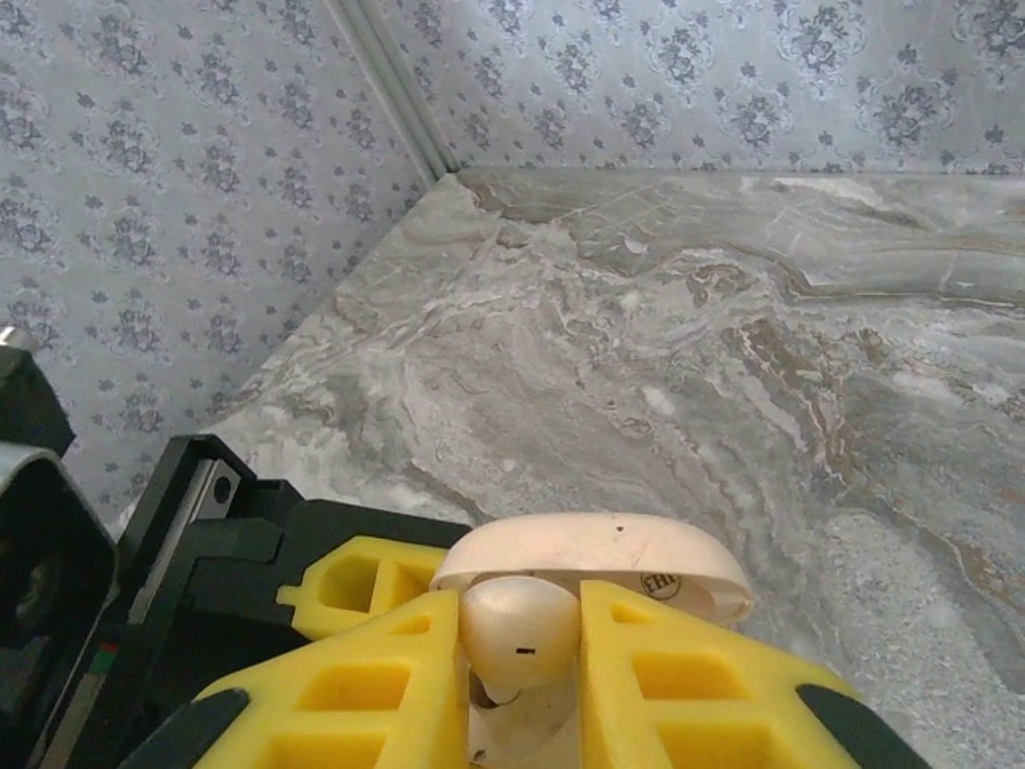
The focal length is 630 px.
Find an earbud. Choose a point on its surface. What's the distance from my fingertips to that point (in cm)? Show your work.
Where the fingertips would meet: at (521, 622), depth ≈ 9.3 cm
Earbud: at (518, 620), depth ≈ 8.3 cm
Ahead = object depth − fingertip depth = 8.3 − 9.3 = -1.0 cm
Right of the fingertips ≈ -0.1 cm
Down from the fingertips ≈ -0.4 cm
Total distance = √(ahead² + right² + down²) = √((-1.0)² + (-0.1)² + (-0.4)²) = 1.1 cm
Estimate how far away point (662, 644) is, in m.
0.073
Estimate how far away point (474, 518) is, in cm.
42.9
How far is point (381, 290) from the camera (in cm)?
67.6
